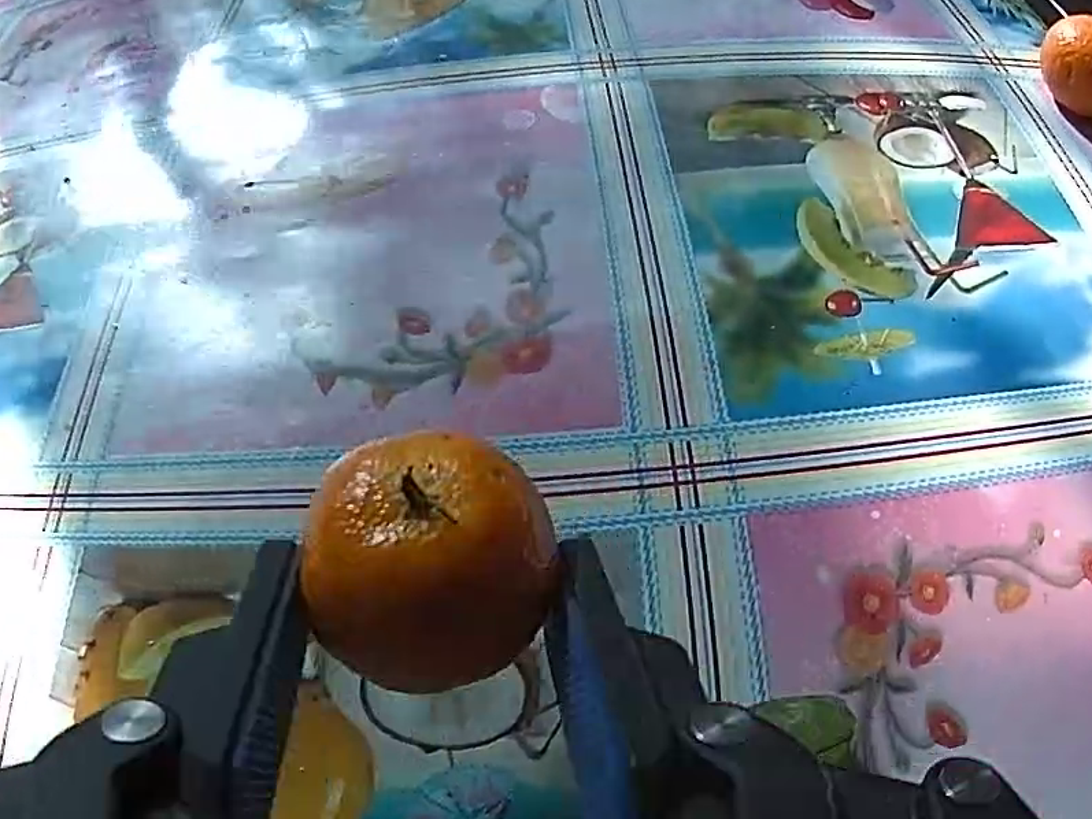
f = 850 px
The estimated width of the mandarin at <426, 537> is 3.2 cm.
